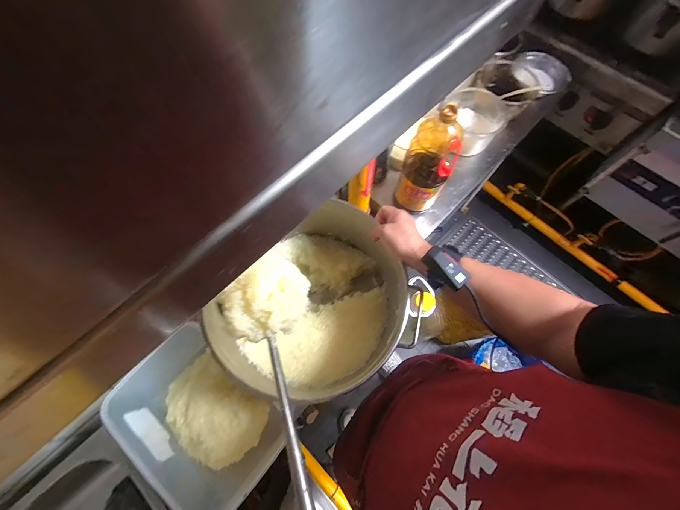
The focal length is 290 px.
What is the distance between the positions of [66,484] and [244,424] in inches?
22.62

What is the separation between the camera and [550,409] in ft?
0.816

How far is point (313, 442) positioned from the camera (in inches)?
48.81

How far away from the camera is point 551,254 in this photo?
1507 millimetres

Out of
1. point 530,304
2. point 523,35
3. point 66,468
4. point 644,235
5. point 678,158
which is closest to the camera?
point 530,304

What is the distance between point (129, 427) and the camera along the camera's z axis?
50.9cm

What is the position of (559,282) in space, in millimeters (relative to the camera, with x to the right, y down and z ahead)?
(1146, 142, 1491)

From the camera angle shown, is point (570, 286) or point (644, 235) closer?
point (644, 235)

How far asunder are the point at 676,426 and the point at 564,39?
1310 millimetres

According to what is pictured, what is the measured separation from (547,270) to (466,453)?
62.34 inches

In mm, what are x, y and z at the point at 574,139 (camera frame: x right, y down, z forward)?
(1009, -497, 1231)

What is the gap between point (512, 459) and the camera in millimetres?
228

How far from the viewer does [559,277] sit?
149.5 cm

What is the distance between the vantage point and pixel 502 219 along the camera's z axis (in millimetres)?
1576

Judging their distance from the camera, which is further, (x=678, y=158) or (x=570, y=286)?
(x=570, y=286)

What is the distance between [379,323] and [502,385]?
1.026 feet

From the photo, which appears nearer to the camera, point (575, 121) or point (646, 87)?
point (646, 87)

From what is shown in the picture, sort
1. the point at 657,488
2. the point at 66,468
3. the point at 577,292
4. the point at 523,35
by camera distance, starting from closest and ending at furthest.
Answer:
the point at 657,488
the point at 66,468
the point at 523,35
the point at 577,292

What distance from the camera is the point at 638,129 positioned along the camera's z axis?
1.068m

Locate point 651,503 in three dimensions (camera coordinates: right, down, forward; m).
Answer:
(0.177, 0.142, 0.163)

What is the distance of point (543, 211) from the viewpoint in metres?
1.430

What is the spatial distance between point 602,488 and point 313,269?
0.573 meters

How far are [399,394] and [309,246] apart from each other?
376mm
